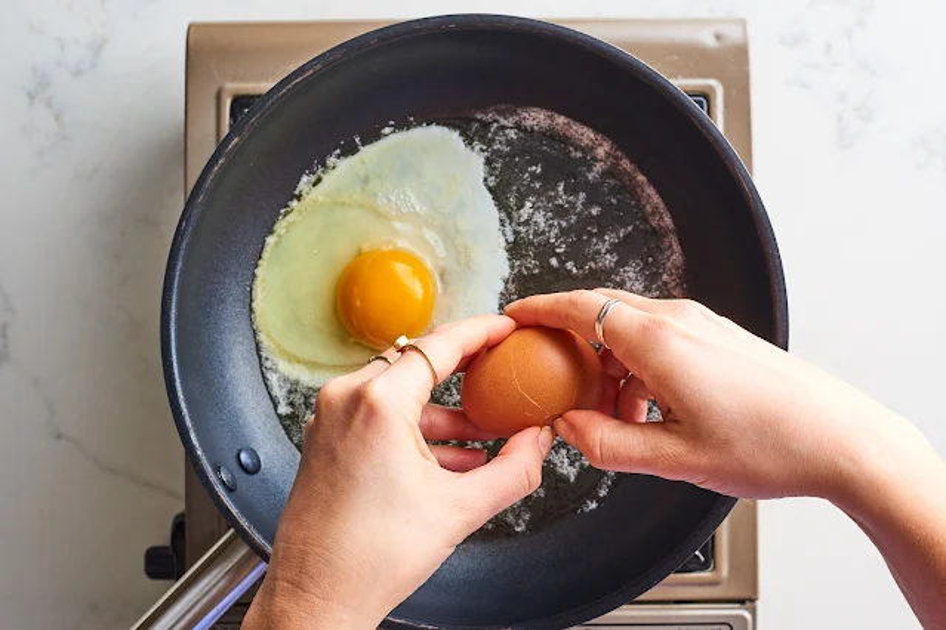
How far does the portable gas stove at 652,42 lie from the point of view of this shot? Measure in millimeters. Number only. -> 558
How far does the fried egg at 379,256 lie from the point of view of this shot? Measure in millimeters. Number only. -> 561
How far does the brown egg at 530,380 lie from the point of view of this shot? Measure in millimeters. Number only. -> 469
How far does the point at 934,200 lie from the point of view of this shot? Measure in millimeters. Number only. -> 614
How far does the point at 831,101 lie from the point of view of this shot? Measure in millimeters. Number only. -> 617
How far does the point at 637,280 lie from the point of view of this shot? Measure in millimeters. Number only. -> 569
